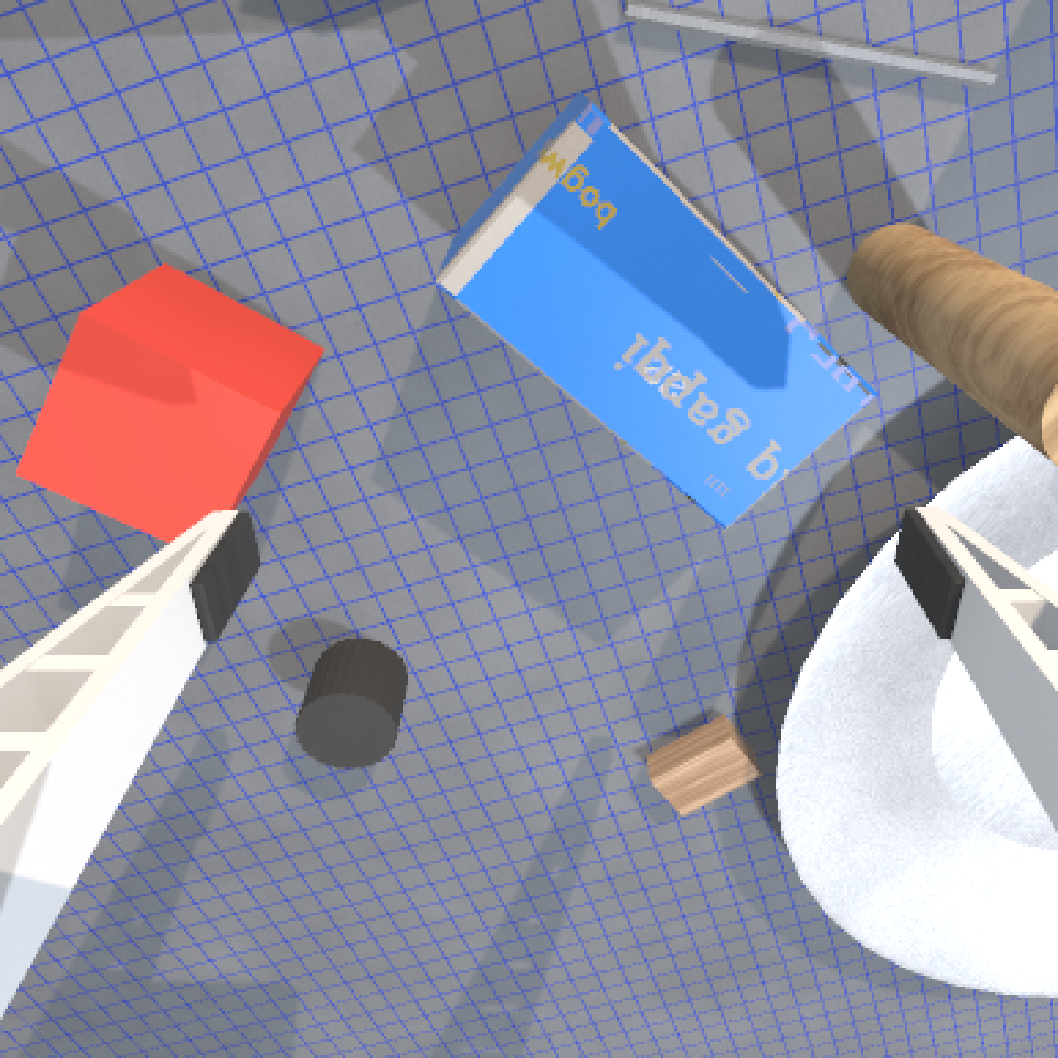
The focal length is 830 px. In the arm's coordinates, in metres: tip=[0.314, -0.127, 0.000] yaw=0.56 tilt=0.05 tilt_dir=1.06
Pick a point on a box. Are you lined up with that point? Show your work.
Box: at (648, 316)
Going straight down, the gripper lands at: (563, 373)
Offset right in the picture ≈ 0.015 m
Offset up in the picture ≈ 0.025 m
Picture right, in the arm's axes = (cos(yaw), sin(yaw)) = (cos(0.56), sin(0.56)) = (0.847, 0.531)
Picture up, in the arm's axes = (-sin(yaw), cos(yaw)) = (-0.531, 0.847)
Move = offset right × picture right + offset up × picture up = 0.015 × (0.847, 0.531) + 0.025 × (-0.531, 0.847) = (-0.001, 0.029) m
Target = tip + move = (0.314, -0.127) + (-0.001, 0.029) = (0.313, -0.098) m
Distance to move = √((-0.001)² + 0.029²) = 0.029 m
Lined up (within 0.02 m)? 0.029 ≥ 0.02, so no
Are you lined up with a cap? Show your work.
Cap: at (352, 705)
Going straight down, the gripper lands at: (563, 373)
Offset right in the picture ≈ -0.056 m
Offset up in the picture ≈ -0.080 m
Picture right, in the arm's axes = (cos(yaw), sin(yaw)) = (cos(0.56), sin(0.56)) = (0.847, 0.531)
Picture up, in the arm's axes = (-sin(yaw), cos(yaw)) = (-0.531, 0.847)
Move = offset right × picture right + offset up × picture up = -0.056 × (0.847, 0.531) + (-0.080) × (-0.531, 0.847) = (-0.005, -0.097) m
Target = tip + move = (0.314, -0.127) + (-0.005, -0.097) = (0.309, -0.224) m
Distance to move = √((-0.005)² + (-0.097)²) = 0.097 m
Lined up (within 0.02 m)? 0.097 ≥ 0.02, so no
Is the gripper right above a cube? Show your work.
Cube: at (165, 404)
Going straight down, the gripper lands at: (563, 373)
Offset right in the picture ≈ -0.076 m
Offset up in the picture ≈ 0.010 m (as if seen from straight overhead; perspective puts the point's pixel below the landing spot)
Picture right, in the arm's axes = (cos(yaw), sin(yaw)) = (cos(0.56), sin(0.56)) = (0.847, 0.531)
Picture up, in the arm's axes = (-sin(yaw), cos(yaw)) = (-0.531, 0.847)
Move = offset right × picture right + offset up × picture up = -0.076 × (0.847, 0.531) + 0.010 × (-0.531, 0.847) = (-0.070, -0.032) m
Target = tip + move = (0.314, -0.127) + (-0.070, -0.032) = (0.244, -0.159) m
Distance to move = √((-0.070)² + (-0.032)²) = 0.077 m
Lined up (within 0.02 m)? 0.077 ≥ 0.02, so no
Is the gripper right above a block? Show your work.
Block: at (703, 766)
Going straight down, the gripper lands at: (563, 373)
Offset right in the picture ≈ 0.038 m
Offset up in the picture ≈ -0.120 m
Picture right, in the arm's axes = (cos(yaw), sin(yaw)) = (cos(0.56), sin(0.56)) = (0.847, 0.531)
Picture up, in the arm's axes = (-sin(yaw), cos(yaw)) = (-0.531, 0.847)
Move = offset right × picture right + offset up × picture up = 0.038 × (0.847, 0.531) + (-0.120) × (-0.531, 0.847) = (0.096, -0.081) m
Target = tip + move = (0.314, -0.127) + (0.096, -0.081) = (0.410, -0.208) m
Distance to move = √(0.096² + (-0.081)²) = 0.126 m
Lined up (within 0.02 m)? 0.126 ≥ 0.02, so no
